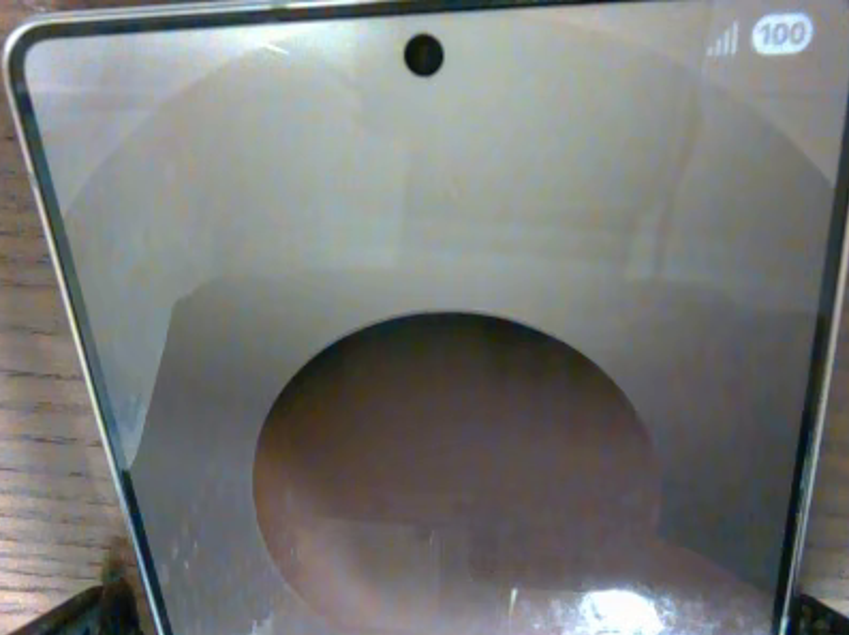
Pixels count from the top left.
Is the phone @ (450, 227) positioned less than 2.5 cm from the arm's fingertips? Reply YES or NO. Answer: NO
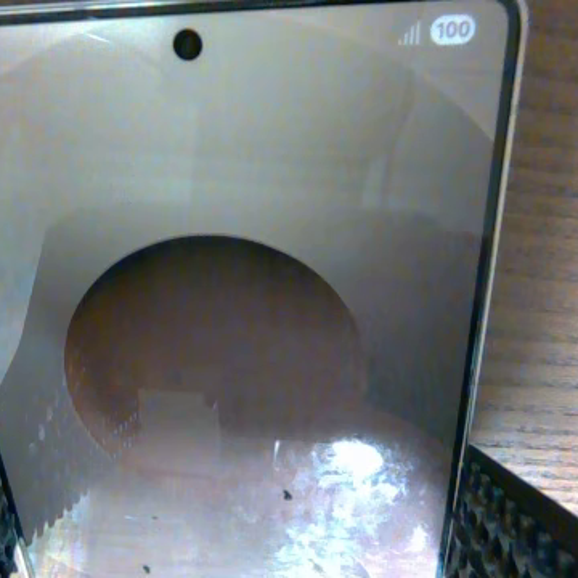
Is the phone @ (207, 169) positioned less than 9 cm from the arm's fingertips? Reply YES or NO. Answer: YES
